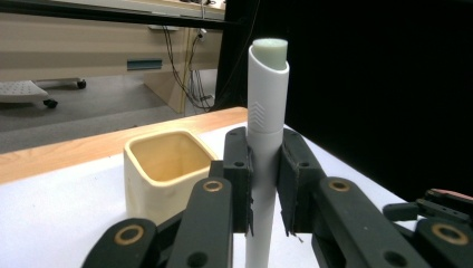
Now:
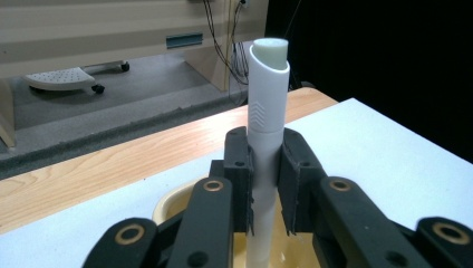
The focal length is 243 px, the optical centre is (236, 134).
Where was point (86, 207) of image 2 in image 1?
[64, 172]
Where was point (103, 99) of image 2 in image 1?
[55, 114]
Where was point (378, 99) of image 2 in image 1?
[309, 125]
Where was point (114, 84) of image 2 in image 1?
[68, 100]
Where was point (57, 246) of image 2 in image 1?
[44, 193]
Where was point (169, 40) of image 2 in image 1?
[129, 63]
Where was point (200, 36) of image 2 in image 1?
[159, 61]
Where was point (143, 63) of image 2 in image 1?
[100, 82]
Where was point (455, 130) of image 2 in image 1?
[361, 149]
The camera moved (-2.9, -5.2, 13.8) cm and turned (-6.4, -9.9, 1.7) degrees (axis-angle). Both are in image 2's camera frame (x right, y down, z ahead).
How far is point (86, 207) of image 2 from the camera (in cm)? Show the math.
In image 1: (64, 172)
Lens distortion: small
Corrected for the turn = (64, 172) rotated by (6.4, 9.9, -1.7) degrees = (123, 146)
Disparity in y = 146 - 207 = -61 px
Pixels from centre = 146 - 134 = 12 px
Depth = (focal length · move down - pixels from centre · move ahead) / disparity = (243 · (-5.2) - 12 · 13.8) / (-61) = (-1263.6 - 165.6) / (-61) = -1429.2 / (-61) = 23.4 cm
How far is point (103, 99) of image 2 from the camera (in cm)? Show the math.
In image 1: (55, 114)
Lens distortion: small
Corrected for the turn = (55, 114) rotated by (6.4, 9.9, -1.7) degrees = (111, 94)
Disparity in x = 111 - 103 = 8 px, too small to triangulate
Depth by eye ≈ 147.4 cm
